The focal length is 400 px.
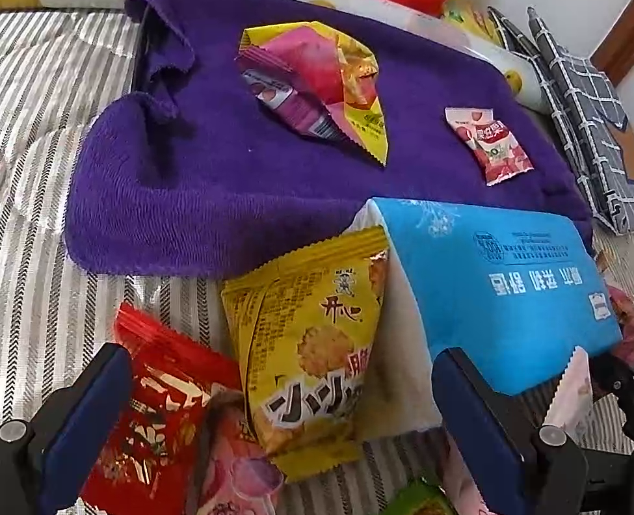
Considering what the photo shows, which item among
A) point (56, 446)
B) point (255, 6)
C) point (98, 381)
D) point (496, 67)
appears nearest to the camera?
point (56, 446)

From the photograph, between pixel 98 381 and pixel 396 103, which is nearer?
pixel 98 381

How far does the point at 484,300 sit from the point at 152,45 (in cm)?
21.7

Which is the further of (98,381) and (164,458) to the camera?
(164,458)

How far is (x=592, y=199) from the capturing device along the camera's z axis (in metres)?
0.368

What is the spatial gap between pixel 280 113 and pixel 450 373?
0.161 m

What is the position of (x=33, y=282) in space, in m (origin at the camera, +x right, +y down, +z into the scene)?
(-0.115, 0.012, 0.134)

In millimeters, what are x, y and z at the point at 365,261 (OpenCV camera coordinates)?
(17, 2, 139)

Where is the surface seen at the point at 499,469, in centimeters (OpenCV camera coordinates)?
(3.9, 4.5, 7.0)

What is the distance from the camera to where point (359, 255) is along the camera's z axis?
0.465 ft

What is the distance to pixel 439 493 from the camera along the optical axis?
0.142 m

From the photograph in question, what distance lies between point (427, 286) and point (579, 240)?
0.135 metres

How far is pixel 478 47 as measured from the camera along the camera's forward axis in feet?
1.168

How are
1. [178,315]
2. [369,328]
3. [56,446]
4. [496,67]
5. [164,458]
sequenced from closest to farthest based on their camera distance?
[56,446], [164,458], [369,328], [178,315], [496,67]

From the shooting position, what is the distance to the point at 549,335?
14.7 centimetres

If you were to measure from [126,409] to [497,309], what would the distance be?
0.133 metres

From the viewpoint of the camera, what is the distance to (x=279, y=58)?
173 millimetres

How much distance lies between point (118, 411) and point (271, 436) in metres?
0.042

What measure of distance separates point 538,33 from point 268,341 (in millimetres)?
496

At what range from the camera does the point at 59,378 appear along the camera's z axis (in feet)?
0.398

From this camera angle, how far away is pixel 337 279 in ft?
0.443

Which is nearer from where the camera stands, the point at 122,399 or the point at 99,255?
the point at 122,399

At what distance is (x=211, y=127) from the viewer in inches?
8.16
